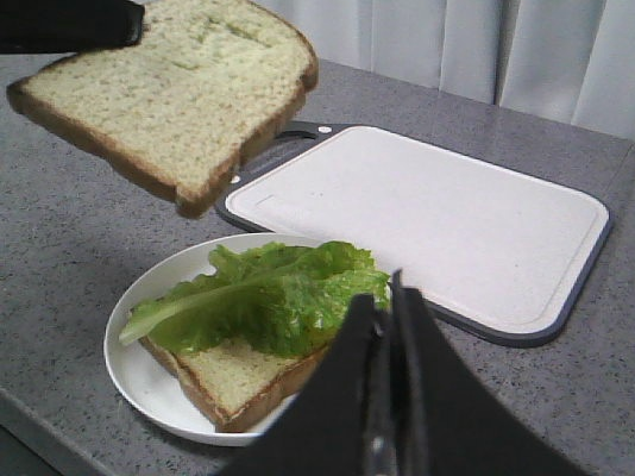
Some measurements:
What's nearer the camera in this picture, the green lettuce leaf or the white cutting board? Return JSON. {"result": "green lettuce leaf"}
